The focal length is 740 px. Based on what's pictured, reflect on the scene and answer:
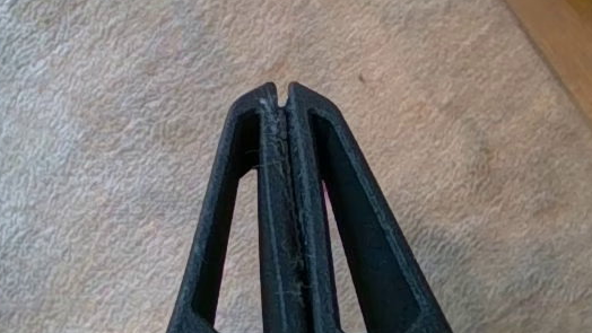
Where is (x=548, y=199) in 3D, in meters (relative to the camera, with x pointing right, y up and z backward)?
(0.220, -0.029, -0.679)

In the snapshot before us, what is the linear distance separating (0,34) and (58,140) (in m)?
0.11

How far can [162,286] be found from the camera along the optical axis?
2.096 ft

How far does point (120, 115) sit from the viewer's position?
2.081 feet

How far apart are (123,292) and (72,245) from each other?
6.0 centimetres

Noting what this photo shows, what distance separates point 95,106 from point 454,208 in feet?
1.07

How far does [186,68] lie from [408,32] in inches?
7.82

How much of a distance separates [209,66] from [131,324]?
23.4 centimetres

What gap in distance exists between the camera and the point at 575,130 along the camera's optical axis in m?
0.68

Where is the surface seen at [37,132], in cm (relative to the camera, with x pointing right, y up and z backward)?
(-22.5, 2.9, -62.5)

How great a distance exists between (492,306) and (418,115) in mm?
179

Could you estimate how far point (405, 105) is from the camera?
0.67 metres

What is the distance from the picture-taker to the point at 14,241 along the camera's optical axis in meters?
0.62

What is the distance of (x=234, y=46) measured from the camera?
0.65m

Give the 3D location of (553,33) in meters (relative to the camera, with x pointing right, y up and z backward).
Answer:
(0.227, 0.119, -0.686)

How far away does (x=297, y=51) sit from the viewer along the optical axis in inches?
25.79

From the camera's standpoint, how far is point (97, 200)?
630 millimetres

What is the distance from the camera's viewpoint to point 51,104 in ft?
2.06
